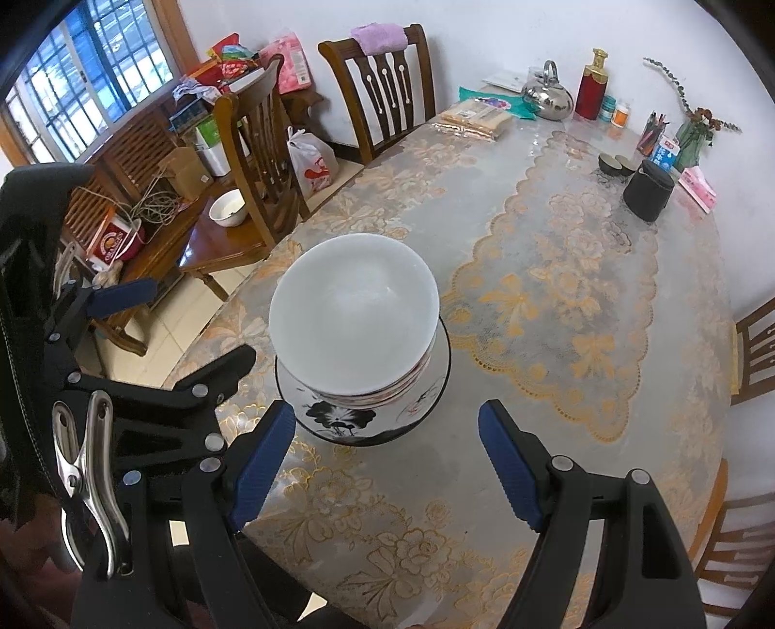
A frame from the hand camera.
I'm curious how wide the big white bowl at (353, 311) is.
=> 4.9 in.
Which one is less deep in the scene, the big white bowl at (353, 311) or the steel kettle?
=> The big white bowl.
